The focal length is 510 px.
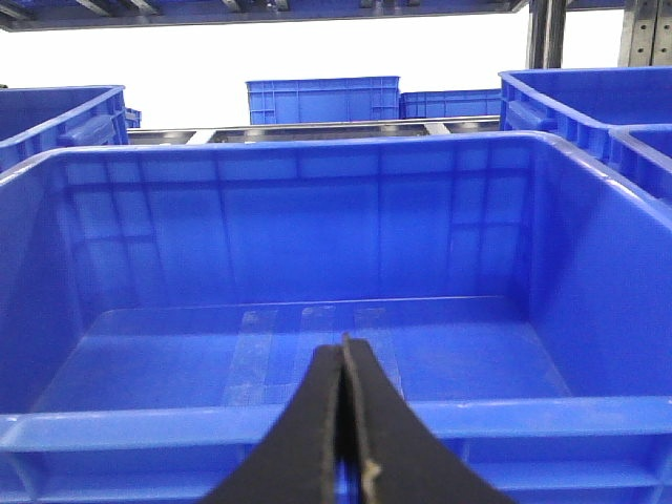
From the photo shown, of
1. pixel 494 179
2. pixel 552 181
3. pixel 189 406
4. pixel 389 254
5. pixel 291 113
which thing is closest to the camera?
pixel 189 406

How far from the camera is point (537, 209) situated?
422 millimetres

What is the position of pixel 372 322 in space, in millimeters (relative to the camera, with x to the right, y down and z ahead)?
(28, 72, 450)

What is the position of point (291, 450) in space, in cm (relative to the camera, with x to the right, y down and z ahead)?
(-0.7, 3.0, 7.4)

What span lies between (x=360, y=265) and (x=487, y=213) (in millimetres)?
119

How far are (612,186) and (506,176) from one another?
113mm

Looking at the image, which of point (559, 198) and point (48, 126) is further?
point (48, 126)

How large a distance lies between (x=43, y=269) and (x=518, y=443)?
366 mm

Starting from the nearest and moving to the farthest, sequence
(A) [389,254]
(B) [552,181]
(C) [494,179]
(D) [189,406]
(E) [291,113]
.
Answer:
(D) [189,406], (B) [552,181], (C) [494,179], (A) [389,254], (E) [291,113]

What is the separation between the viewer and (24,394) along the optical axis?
0.368m

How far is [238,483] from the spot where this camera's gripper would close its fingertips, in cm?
5.3

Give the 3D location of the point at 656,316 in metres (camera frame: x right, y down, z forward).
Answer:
(0.169, 0.040, 0.278)

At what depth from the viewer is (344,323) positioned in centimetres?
45.2

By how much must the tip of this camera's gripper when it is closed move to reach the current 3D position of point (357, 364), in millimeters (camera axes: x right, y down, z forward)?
(3, -8, -17)

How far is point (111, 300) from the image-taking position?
1.577 ft

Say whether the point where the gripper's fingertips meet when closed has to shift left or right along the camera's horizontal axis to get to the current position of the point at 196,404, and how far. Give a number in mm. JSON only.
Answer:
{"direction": "left", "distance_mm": 103}

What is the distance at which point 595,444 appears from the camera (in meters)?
0.186

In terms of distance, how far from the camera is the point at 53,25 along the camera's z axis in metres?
1.441

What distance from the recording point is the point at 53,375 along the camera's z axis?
1.325 ft

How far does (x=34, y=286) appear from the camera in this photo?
0.386 metres

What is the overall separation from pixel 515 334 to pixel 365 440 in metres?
0.381

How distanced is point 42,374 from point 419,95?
1153mm

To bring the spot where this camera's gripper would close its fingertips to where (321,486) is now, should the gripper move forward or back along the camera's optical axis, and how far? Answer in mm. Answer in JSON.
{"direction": "back", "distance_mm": 52}

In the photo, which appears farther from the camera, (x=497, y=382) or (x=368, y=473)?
(x=497, y=382)

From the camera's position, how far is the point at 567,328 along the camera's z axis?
376 millimetres

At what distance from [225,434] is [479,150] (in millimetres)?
320

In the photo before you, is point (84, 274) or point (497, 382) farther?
point (84, 274)
